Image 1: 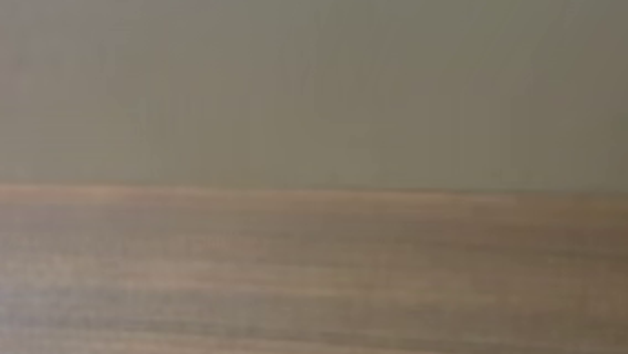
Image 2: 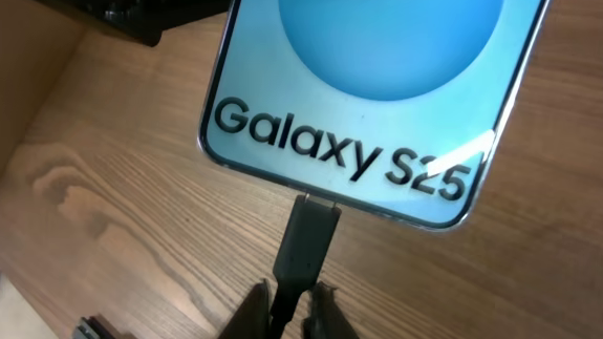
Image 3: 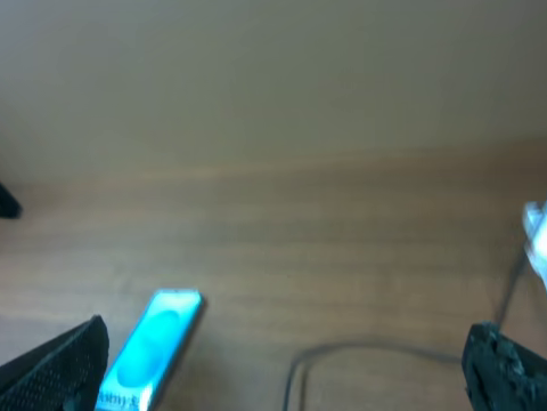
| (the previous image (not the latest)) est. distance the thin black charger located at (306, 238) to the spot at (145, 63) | 613 millimeters. |
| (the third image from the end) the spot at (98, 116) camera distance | 702 millimeters. |
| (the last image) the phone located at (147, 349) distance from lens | 402 millimeters. |
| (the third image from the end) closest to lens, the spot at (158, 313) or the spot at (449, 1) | The spot at (158, 313). |
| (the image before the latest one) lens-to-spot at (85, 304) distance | 476 millimeters. |
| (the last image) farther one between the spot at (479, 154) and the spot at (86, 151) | The spot at (86, 151). |
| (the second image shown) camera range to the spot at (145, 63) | 593 millimeters. |
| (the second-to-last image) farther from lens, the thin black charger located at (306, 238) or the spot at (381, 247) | The spot at (381, 247). |
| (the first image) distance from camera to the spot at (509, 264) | 510 millimeters. |
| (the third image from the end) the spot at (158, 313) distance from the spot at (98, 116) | 271 millimeters. |
